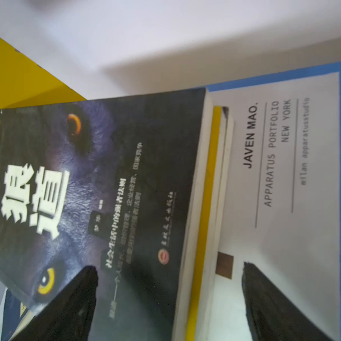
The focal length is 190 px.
Query: Along the viewing direction, how far away is the yellow book near [205, 207]? Measure in inches. Format: JSON
Result: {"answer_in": 3.9}
Query: Along the viewing direction, how far away is the white book near [280, 182]? Measure in inches. Format: JSON
Result: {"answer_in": 4.5}
Query: Along the viewing direction, how far away is the spot at pixel [73, 290]? Measure in inches. Format: JSON
Result: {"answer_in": 3.0}
Query: Along the viewing direction, how far away is the spot at pixel [338, 238]? Measure in inches. Format: JSON
Result: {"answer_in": 3.8}
Query: Along the viewing direction, how far away is the spot at pixel [49, 35]? Measure in inches. Format: JSON
Result: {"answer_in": 9.4}
Query: Along the viewing direction, how far away is the spot at pixel [112, 247]? Measure in inches. Format: JSON
Result: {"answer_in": 4.3}
